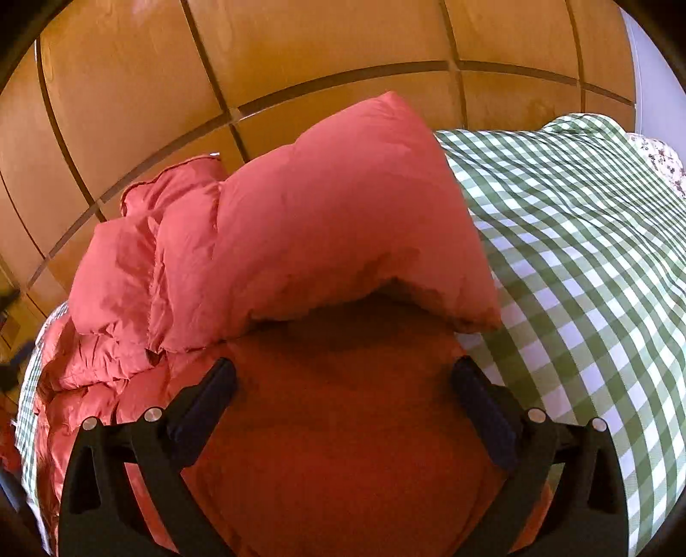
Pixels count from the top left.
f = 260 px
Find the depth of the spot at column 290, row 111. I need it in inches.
Approx. 13.8 inches.

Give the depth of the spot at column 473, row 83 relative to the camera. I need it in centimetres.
Approx. 31.2 centimetres.

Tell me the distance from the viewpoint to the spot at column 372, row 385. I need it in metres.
Approx. 0.108 metres.

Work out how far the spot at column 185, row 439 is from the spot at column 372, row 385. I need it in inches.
Approx. 3.1 inches.

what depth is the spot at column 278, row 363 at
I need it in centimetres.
Approx. 12.2 centimetres.

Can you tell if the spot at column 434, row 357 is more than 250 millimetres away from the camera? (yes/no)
No.

